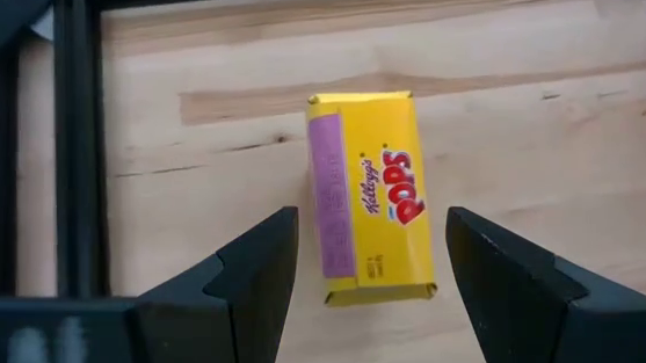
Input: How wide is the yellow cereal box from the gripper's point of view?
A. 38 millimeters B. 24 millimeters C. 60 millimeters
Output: A
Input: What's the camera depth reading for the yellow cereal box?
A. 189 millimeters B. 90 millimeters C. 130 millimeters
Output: C
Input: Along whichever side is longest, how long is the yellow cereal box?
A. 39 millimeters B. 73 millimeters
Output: B
